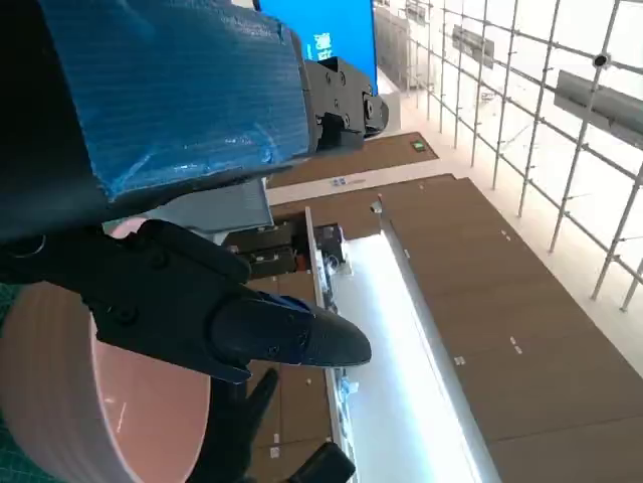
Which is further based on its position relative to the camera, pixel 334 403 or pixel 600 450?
pixel 334 403

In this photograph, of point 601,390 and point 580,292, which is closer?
point 601,390

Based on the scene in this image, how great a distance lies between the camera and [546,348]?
224.3 cm

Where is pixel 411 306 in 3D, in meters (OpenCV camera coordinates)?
(0.676, 0.462, 2.923)

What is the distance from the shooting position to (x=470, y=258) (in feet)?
9.590

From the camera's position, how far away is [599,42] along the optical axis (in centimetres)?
279.8

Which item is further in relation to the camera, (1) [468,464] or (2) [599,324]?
(2) [599,324]

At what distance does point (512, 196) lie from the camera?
375.7cm

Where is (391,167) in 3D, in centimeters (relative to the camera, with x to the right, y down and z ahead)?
(79.5, -85.4, 441.1)

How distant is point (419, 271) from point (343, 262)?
0.716 meters

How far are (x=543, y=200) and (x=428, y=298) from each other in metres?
1.819

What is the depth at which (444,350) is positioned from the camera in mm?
2345

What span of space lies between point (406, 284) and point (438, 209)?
84.6cm

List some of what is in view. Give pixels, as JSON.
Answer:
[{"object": "bowl", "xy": [90, 404]}]

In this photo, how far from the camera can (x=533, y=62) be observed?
3459 mm

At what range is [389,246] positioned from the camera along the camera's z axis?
3.448 m

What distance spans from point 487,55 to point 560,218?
1872 mm

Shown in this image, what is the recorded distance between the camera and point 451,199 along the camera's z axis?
140.61 inches
